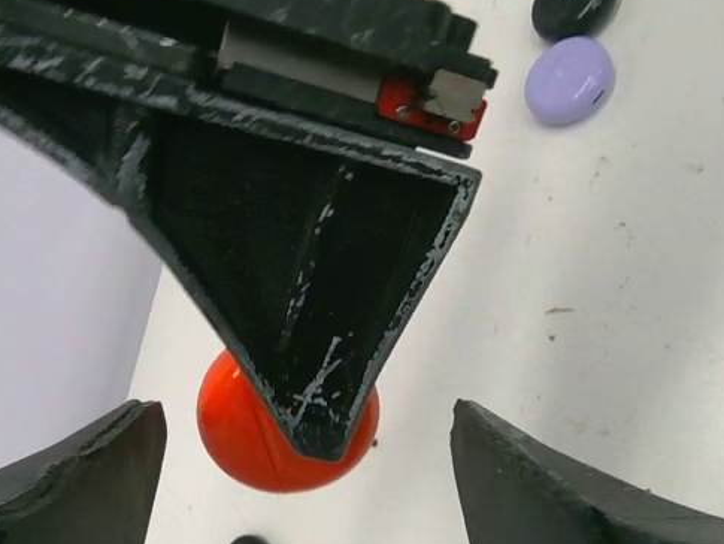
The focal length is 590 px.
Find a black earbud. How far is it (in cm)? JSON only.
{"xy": [573, 6], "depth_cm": 34.2}
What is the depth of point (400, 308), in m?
0.125
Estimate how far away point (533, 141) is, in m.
0.366
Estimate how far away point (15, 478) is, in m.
0.092
